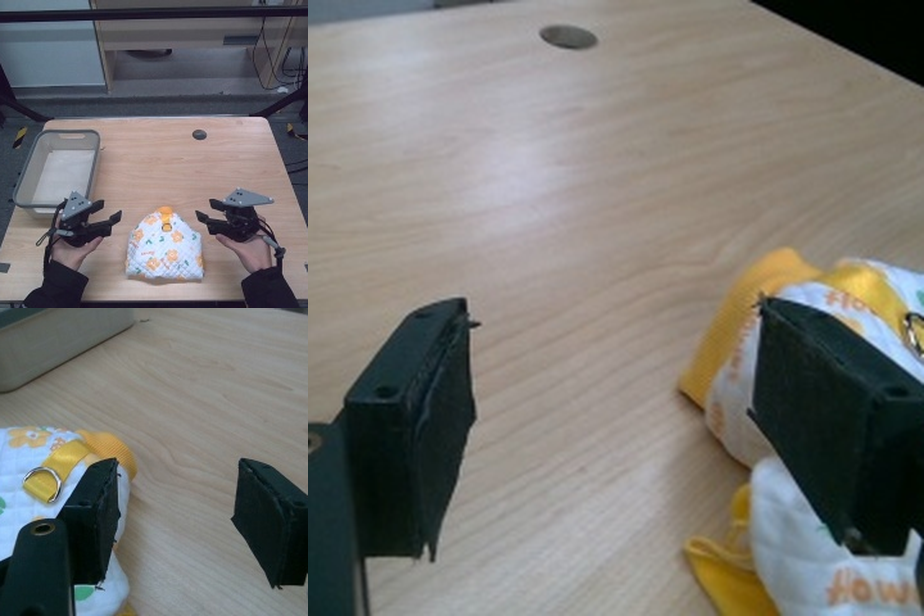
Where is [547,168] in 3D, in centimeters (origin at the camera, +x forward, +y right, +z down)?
(32.8, -4.1, -8.3)

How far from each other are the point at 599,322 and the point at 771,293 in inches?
3.10

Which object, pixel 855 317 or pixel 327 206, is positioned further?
pixel 327 206

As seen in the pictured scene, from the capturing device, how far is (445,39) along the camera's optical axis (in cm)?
42.3

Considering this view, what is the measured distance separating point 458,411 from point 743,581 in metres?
0.133

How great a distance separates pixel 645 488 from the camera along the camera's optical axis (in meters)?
0.203

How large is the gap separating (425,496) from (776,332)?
62mm

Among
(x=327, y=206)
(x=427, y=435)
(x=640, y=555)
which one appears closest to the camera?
(x=427, y=435)

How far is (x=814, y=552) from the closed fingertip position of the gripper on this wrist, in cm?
8.2

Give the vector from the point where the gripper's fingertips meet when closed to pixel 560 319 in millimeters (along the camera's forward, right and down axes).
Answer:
(136, -23, -2)

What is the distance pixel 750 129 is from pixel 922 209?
12.1 centimetres

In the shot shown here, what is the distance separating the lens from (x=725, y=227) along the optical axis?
0.320 meters

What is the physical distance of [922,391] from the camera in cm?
7.5

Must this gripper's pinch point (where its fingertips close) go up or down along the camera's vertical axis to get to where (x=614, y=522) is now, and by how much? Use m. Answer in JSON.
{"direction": "down", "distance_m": 0.066}

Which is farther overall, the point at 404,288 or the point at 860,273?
the point at 404,288

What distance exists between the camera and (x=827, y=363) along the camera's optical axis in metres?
0.084

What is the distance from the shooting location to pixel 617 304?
264 mm

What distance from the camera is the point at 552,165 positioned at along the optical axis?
0.332m

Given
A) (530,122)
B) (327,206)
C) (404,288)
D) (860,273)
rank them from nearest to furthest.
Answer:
(860,273), (404,288), (327,206), (530,122)

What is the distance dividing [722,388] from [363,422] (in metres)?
0.145

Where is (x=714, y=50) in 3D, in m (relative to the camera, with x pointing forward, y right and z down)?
(0.495, 0.084, -0.224)

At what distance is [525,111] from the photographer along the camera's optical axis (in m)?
0.368

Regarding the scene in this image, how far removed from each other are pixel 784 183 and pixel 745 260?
0.089 m

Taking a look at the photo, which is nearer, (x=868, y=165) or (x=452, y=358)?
(x=452, y=358)

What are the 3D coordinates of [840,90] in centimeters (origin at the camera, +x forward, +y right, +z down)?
(47.7, 18.2, -17.8)

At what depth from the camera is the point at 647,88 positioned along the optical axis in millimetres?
421

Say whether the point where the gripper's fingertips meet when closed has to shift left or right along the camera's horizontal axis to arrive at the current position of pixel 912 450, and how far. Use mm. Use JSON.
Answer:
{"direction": "right", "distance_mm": 40}
